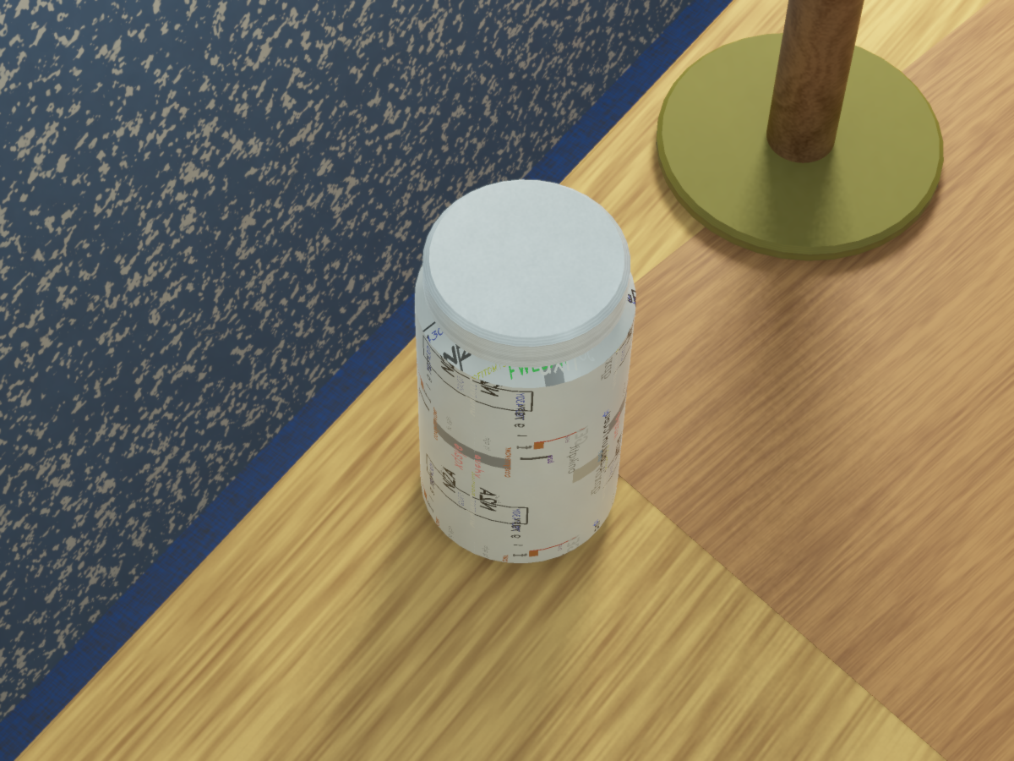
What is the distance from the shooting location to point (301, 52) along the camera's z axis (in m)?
1.283

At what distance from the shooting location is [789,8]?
811 mm

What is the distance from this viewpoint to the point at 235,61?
4.028 feet

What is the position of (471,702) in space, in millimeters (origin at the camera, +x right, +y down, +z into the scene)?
(-12, 106, 747)

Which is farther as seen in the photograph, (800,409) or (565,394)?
(800,409)

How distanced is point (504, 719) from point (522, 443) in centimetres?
9.9

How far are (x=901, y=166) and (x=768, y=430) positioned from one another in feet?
0.424

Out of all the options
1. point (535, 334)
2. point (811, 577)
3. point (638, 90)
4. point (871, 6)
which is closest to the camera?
point (535, 334)

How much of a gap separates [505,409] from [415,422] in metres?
0.121

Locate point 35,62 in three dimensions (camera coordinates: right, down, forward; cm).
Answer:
(-22.4, -15.1, 107.3)

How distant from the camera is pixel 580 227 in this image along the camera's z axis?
0.689m

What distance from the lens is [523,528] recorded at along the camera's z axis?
0.750m

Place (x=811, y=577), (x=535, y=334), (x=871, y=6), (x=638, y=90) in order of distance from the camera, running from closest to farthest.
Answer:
(x=535, y=334)
(x=811, y=577)
(x=871, y=6)
(x=638, y=90)

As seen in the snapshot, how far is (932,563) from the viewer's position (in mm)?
778

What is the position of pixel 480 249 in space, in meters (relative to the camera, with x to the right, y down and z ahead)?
(-0.008, -0.039, 0.683)

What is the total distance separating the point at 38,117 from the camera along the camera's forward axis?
1099 millimetres

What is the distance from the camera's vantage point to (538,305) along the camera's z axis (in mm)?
672

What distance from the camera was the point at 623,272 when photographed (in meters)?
0.679

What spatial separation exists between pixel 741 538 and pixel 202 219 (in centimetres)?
58.6

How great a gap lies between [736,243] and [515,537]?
0.538ft

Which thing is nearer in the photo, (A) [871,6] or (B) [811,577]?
(B) [811,577]

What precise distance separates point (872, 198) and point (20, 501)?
612 mm

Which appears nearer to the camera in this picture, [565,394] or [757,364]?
[565,394]
